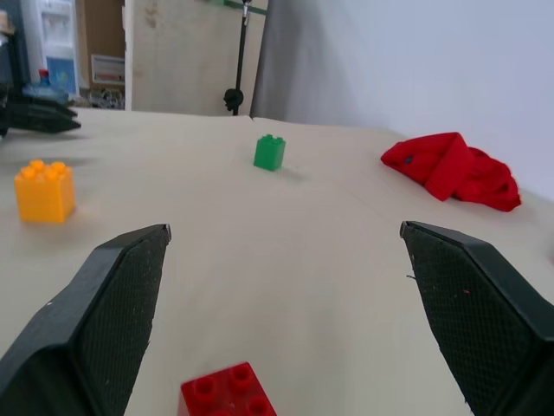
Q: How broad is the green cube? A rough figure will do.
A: Somewhere near 36 mm.
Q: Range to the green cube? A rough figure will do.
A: 468 mm.
